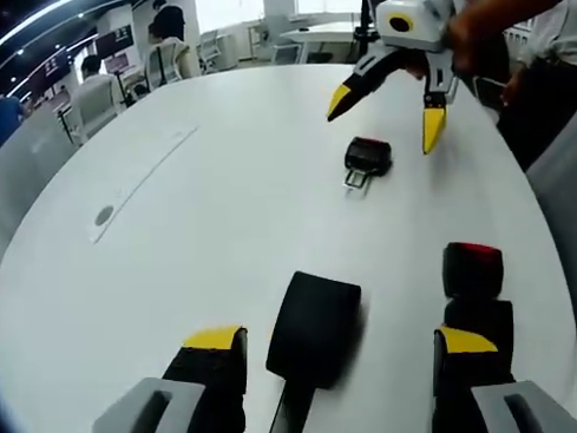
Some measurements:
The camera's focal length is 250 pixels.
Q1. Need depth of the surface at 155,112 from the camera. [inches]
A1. 24.2

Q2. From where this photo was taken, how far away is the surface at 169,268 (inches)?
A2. 9.2

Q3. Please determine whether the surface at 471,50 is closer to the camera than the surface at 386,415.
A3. No.

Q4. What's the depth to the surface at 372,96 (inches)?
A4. 17.5

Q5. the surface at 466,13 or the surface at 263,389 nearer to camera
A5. surface at 263,389

